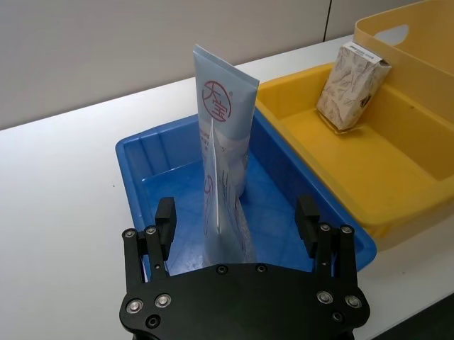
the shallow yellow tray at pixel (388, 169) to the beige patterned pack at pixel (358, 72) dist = 13.6 cm
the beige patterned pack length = 10.8 cm
